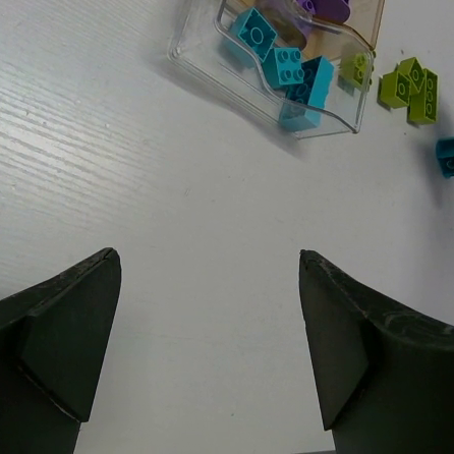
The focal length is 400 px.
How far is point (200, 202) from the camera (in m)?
0.32
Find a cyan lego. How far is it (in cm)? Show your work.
Pixel: (283, 64)
Endpoints: (280, 48), (285, 85)
Size in the image = √((285 - 280)² + (85 - 48)²) = 37 px
True size ≈ 3.1 cm
Depth = focal length × true size / size in the image = 400 × 3.1 / 37 = 33.5 cm
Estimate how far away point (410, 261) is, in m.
0.52
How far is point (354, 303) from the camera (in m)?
0.09
